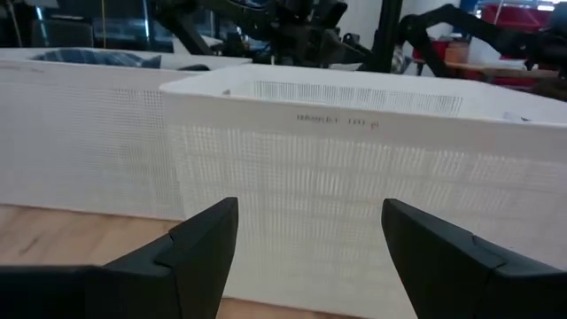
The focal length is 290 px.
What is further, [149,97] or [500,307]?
[149,97]

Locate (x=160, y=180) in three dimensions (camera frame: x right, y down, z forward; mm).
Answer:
(-171, 25, 392)

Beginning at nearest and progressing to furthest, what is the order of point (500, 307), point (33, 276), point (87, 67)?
point (33, 276) → point (500, 307) → point (87, 67)

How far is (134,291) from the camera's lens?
4.6cm

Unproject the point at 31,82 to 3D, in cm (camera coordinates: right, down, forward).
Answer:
(-30.9, -9.6, 34.5)

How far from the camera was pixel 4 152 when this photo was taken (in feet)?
1.306

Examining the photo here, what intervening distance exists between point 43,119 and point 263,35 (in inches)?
16.18

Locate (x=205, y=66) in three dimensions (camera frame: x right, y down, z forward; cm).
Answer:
(-14.9, -17.5, 52.7)

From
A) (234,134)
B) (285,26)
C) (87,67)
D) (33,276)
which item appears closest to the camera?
(33,276)

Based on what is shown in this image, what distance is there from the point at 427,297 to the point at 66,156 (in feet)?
1.515

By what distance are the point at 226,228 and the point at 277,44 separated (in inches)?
22.75

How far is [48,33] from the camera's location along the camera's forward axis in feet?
8.085

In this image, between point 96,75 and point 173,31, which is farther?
point 173,31

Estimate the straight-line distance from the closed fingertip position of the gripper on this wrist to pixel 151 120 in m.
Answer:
0.307

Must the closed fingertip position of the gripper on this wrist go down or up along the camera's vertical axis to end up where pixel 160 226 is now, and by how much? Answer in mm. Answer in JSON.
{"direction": "down", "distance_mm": 76}

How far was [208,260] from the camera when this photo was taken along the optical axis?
0.250ft

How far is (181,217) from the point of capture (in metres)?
0.423

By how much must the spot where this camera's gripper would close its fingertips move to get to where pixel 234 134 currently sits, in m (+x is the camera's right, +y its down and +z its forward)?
(-0.047, -0.039, 0.094)

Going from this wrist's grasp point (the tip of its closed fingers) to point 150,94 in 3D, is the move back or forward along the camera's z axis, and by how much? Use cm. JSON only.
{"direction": "forward", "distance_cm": 22.7}

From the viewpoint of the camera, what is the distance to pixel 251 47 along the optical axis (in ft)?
2.040

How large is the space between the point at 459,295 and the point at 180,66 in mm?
623

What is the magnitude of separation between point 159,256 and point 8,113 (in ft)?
1.504

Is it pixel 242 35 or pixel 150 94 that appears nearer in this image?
pixel 150 94

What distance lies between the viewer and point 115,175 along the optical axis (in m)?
0.395

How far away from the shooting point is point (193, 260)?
0.221 ft

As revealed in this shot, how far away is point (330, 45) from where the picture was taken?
1.639 ft
